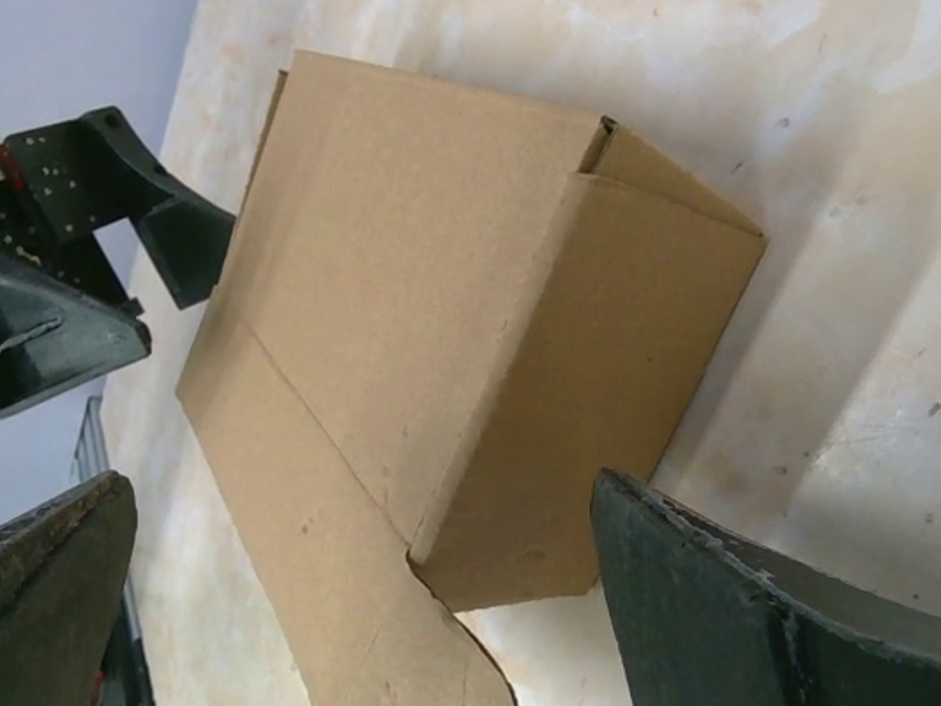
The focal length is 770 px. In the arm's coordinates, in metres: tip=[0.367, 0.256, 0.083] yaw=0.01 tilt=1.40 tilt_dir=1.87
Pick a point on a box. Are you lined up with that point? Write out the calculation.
Box: pixel (484, 277)
Going straight down, the gripper lands at: (423, 494)
Offset right in the image: about 0.024 m
Offset up in the image: about 0.039 m
Image right, in the arm's axes = (cos(yaw), sin(yaw)) = (cos(0.01), sin(0.01)) = (1.000, 0.010)
Image up, in the arm's axes = (-sin(yaw), cos(yaw)) = (-0.010, 1.000)
Move = offset right * image right + offset up * image up = 0.024 * (1.000, 0.010) + 0.039 * (-0.010, 1.000) = (0.024, 0.039) m
New position = tip + move = (0.367, 0.256) + (0.024, 0.039) = (0.391, 0.295) m
Distance to move = sqrt(0.024^2 + 0.039^2) = 0.046 m
Lined up (within 0.02 m)? 0.046 >= 0.02, so no
